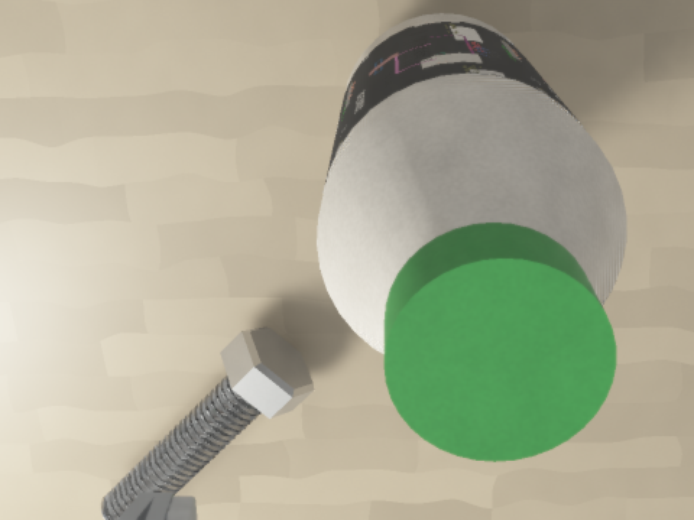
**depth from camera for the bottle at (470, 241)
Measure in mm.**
About 116 mm

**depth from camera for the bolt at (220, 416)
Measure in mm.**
About 266 mm

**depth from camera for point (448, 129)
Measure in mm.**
About 140 mm

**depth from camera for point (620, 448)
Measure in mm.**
About 286 mm

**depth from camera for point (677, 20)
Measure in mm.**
About 235 mm

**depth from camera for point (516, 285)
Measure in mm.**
About 111 mm

